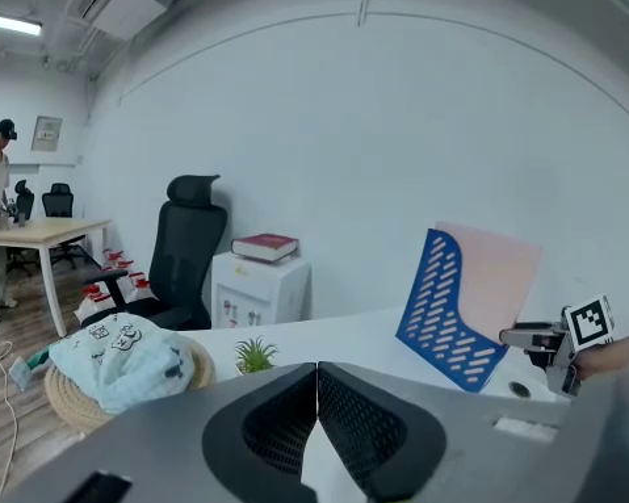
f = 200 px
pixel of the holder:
x=444, y=318
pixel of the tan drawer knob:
Tan drawer knob not visible
